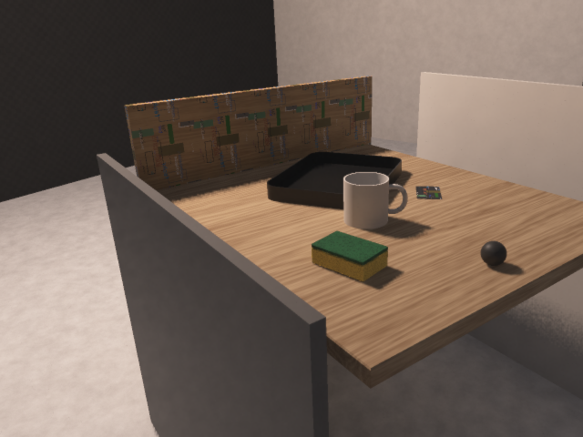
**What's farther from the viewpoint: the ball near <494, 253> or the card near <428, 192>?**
the card

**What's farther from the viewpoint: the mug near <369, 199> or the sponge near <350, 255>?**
the mug

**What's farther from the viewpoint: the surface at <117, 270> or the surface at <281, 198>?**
the surface at <117, 270>

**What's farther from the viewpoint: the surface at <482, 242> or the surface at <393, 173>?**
the surface at <393, 173>

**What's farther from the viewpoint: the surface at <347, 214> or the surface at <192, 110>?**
the surface at <192, 110>

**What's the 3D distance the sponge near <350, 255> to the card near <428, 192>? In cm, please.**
42.5 centimetres

